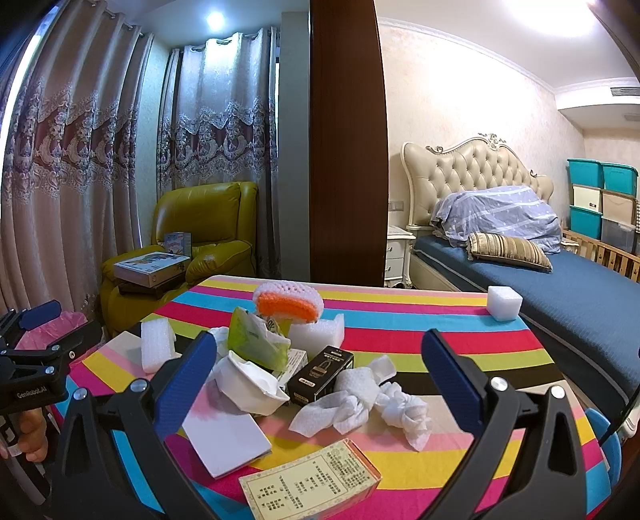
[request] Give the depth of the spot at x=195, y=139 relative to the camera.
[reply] Approximately 1.65 metres.
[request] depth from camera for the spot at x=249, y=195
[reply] Approximately 1.60 metres.
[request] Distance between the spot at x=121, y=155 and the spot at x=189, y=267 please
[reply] Approximately 1.05 metres.
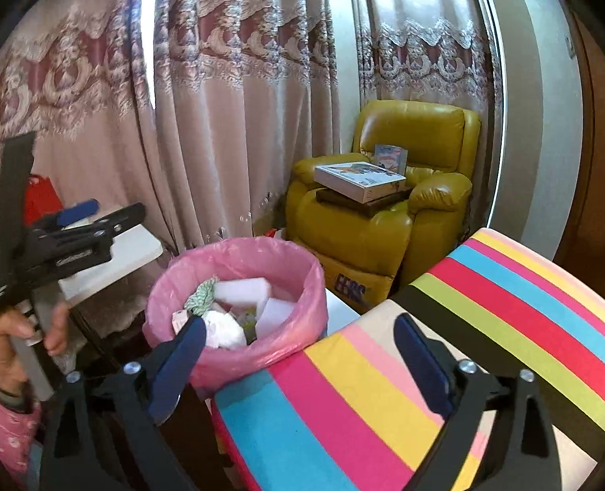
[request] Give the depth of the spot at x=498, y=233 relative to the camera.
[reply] Approximately 0.39 metres.
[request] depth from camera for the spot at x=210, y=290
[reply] Approximately 0.37 metres.
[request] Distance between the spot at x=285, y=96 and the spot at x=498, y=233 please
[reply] Approximately 1.24 metres.
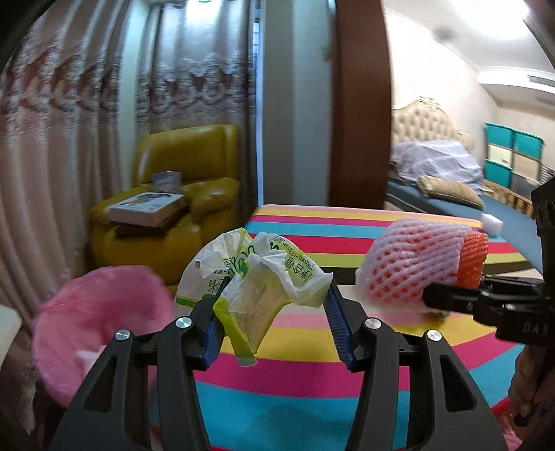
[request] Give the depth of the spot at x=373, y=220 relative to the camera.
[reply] Approximately 0.50 metres.
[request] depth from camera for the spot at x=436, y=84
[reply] Approximately 1.57 metres.
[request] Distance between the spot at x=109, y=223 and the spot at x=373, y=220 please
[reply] Approximately 1.18 metres.
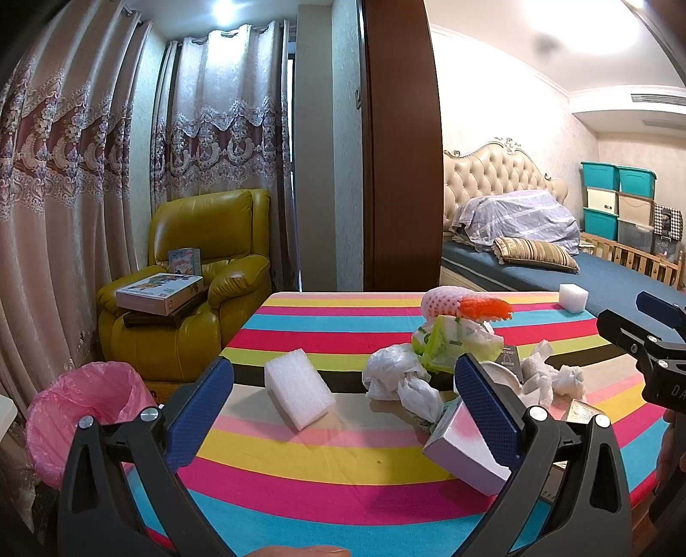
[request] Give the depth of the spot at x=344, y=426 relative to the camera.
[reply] Approximately 0.25 metres.
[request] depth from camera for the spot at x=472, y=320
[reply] Approximately 0.25 metres.
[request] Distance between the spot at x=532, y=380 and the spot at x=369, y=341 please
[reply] Approximately 0.25 metres.
